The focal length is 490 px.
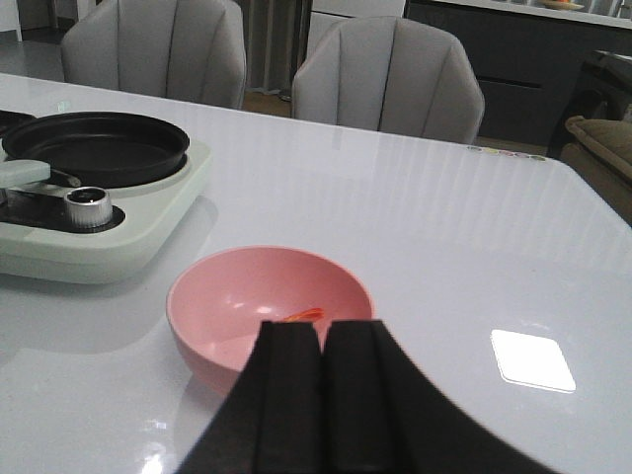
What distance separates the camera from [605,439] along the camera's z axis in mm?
321

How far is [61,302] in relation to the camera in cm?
37.5

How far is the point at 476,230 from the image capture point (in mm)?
575

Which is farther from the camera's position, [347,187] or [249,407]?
[347,187]

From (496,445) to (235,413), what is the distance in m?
0.04

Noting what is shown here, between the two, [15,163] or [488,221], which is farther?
[488,221]

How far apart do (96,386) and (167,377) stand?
43mm

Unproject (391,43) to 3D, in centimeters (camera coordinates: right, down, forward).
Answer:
(20.4, -47.5, 127.8)

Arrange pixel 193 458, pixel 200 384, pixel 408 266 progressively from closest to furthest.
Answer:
pixel 193 458
pixel 200 384
pixel 408 266

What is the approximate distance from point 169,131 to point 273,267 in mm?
241

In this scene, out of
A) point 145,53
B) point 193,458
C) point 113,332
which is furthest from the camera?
point 145,53

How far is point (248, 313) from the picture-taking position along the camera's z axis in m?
0.36

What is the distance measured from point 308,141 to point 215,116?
0.18 m

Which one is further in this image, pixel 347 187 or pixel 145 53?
pixel 145 53

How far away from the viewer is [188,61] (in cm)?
130.7

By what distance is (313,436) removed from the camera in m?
0.07

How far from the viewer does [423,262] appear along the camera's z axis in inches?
19.50

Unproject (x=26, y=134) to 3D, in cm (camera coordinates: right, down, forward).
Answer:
(-27.7, -8.8, 47.4)

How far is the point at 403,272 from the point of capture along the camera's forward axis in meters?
0.47

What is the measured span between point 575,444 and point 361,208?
33.6 cm

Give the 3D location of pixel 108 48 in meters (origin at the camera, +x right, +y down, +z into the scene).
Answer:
(-0.538, -0.464, 1.287)

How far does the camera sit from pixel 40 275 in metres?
0.36

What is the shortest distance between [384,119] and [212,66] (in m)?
0.47
